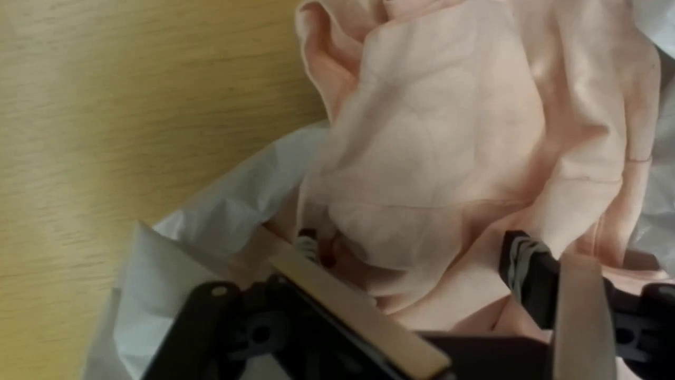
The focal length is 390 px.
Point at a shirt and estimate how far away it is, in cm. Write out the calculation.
Pixel: (448, 116)
Edge pixels: (312, 166), (650, 167)
Apparent size = √((650 − 312)² + (167 − 166)²) = 338 px
Physical size ≈ 13.3 cm
Depth = focal length × physical size ÷ apparent size = 390 × 13.3 ÷ 338 = 15.3 cm
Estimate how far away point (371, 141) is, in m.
0.154
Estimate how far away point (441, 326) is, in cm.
18.0
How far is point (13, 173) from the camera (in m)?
0.195
